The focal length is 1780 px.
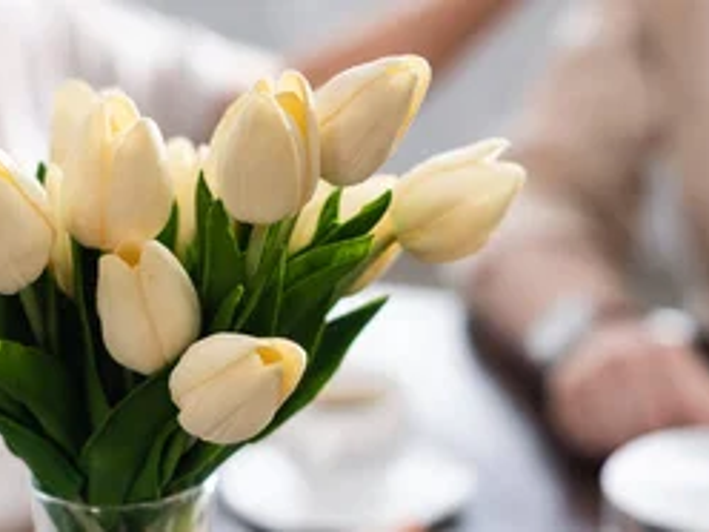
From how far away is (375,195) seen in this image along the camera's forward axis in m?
0.66

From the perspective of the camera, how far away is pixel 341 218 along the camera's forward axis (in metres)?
0.67

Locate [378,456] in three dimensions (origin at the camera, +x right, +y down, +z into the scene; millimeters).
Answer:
(15, 117, 1096)

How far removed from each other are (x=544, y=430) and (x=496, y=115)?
5.62ft

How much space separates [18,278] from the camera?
0.59m

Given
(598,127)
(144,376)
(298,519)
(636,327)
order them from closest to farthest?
(144,376)
(298,519)
(636,327)
(598,127)

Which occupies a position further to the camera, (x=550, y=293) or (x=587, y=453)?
(x=550, y=293)

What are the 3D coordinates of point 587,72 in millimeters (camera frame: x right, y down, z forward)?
(219, -182, 1672)

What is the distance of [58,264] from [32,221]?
5 cm

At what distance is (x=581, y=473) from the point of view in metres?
1.17

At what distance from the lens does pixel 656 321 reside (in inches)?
56.9

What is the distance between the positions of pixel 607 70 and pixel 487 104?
126cm

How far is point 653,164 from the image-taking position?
178 cm

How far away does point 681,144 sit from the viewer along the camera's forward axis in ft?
5.63

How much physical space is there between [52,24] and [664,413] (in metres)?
0.63

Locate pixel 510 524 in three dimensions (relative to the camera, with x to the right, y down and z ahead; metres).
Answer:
(0.10, 0.16, 1.09)

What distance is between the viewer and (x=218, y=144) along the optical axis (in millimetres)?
589

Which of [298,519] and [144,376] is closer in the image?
[144,376]

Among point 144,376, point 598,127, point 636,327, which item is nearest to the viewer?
point 144,376

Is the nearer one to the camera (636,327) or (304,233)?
(304,233)

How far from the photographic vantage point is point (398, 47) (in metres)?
1.50

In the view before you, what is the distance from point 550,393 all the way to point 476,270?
26 centimetres

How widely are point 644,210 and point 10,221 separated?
1417mm
